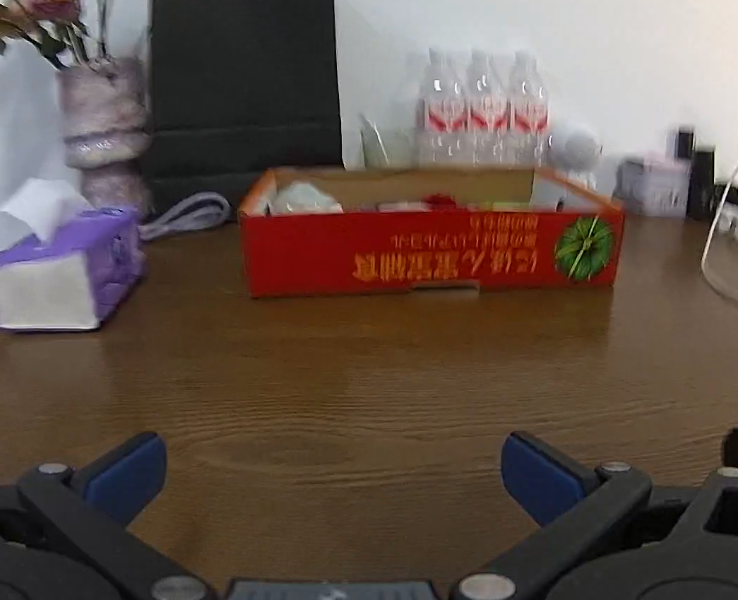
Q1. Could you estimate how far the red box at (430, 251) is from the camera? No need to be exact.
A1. about 16 inches

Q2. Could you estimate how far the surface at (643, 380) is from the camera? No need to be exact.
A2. about 12 inches

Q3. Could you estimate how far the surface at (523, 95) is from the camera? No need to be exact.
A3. about 28 inches

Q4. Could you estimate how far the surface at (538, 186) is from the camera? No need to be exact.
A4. about 24 inches

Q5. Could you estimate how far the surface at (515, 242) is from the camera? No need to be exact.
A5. about 16 inches

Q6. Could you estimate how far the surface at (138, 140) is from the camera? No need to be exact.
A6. about 25 inches

